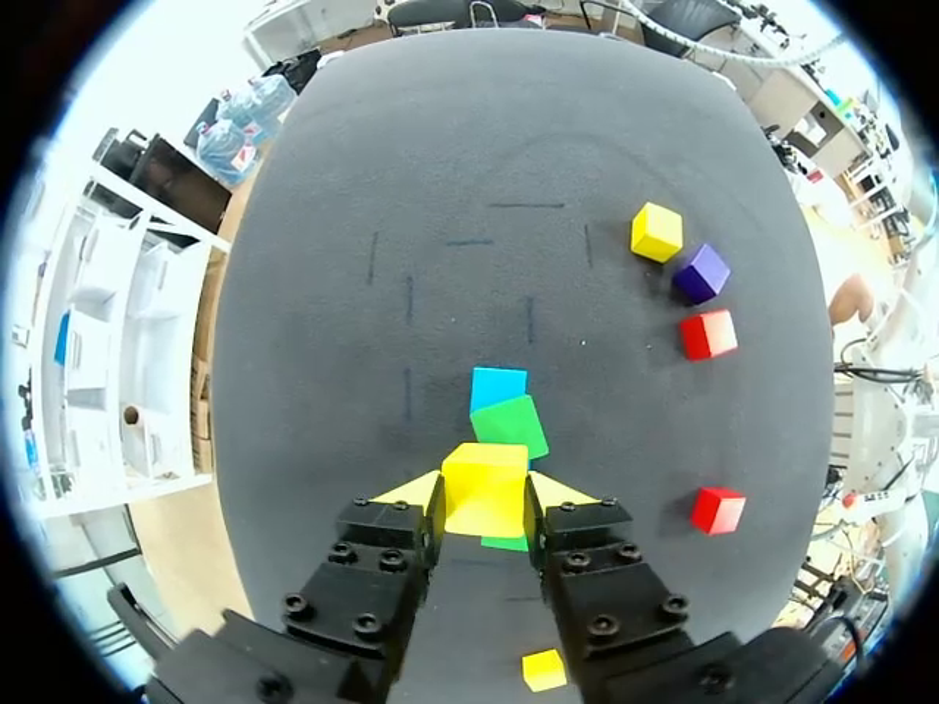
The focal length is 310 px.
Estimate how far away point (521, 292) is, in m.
0.208
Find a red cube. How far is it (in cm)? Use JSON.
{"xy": [709, 333], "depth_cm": 16.7}
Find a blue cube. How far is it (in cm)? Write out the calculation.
Pixel: (493, 385)
Endpoints: (472, 389), (523, 393)
Apparent span = sqrt((523 - 472)**2 + (393 - 389)**2) = 51 px
True span ~ 2.9 cm
Distance = focal length * true span / apparent span = 310 * 2.9 / 51 = 17.6 cm
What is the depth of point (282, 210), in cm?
23.0
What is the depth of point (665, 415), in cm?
19.2
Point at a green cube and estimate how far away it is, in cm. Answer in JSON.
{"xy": [509, 421], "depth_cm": 14.1}
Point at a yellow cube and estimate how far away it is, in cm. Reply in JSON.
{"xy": [656, 241], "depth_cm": 18.0}
